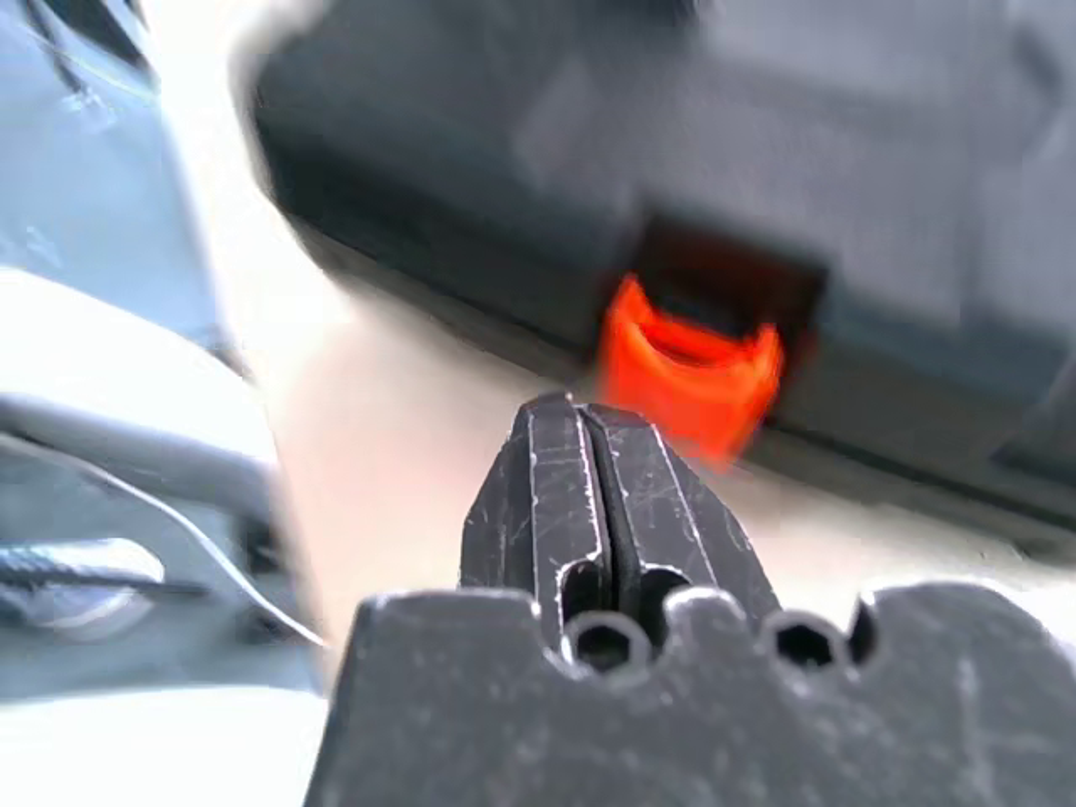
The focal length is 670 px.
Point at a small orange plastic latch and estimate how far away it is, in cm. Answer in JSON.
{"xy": [696, 382], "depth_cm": 11.5}
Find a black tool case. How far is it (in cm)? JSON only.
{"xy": [846, 172], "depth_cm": 12.5}
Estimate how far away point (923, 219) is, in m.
0.119
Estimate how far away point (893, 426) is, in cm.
12.1
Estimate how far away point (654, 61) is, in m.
0.141
